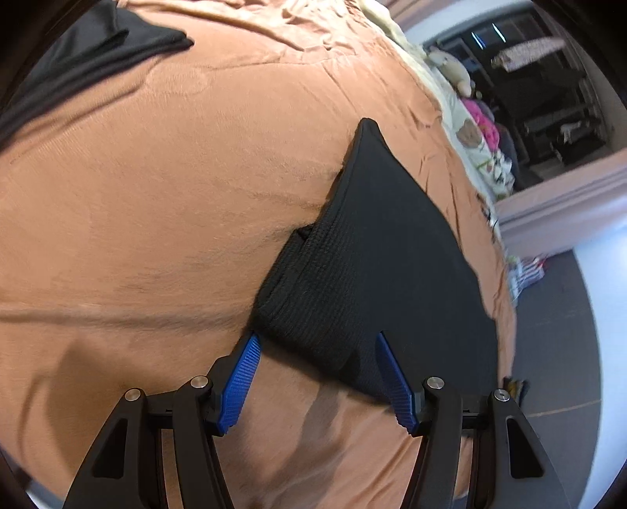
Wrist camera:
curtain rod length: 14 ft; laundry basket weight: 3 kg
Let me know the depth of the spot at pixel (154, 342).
8.8 cm
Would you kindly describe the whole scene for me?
A folded black cloth lies on a wrinkled peach-orange cover, with the two blue-padded fingers of a gripper in front of it and more dark fabric at the upper left. In the background there is a pale cloth with a soft toy and a bright pink item on it, near a dark panel or opening. A grey floor and a pale wall are visible at the right.
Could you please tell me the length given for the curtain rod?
14 ft
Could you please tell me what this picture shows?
A black gripper with blue finger pads is positioned over a folded black piece of fabric lying on a peach-orange cloth surface.
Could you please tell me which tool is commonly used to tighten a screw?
A screwdriver
